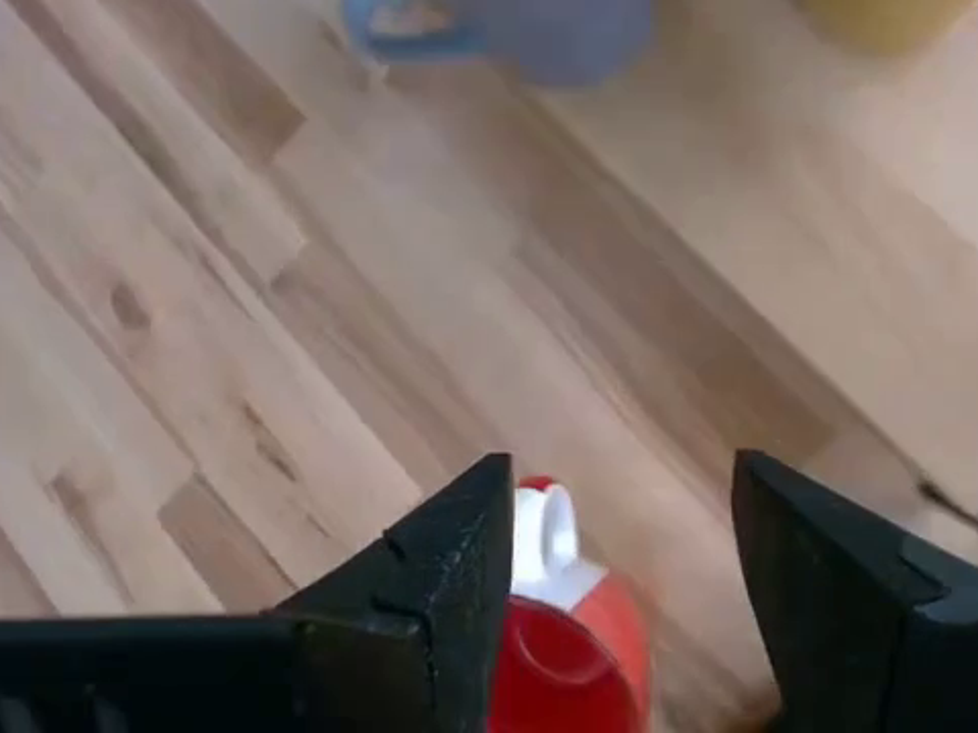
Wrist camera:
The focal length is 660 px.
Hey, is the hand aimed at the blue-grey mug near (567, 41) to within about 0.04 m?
no
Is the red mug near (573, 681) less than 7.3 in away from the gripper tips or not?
no
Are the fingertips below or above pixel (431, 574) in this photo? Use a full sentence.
The fingertips appear above pixel (431, 574) in the photo.
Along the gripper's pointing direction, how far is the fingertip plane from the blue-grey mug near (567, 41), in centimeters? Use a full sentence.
The forward distance from the fingertips along the gripper's axis to the blue-grey mug near (567, 41) is 16.2 cm.
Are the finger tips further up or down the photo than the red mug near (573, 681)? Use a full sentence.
In the photo, the finger tips appear further up.
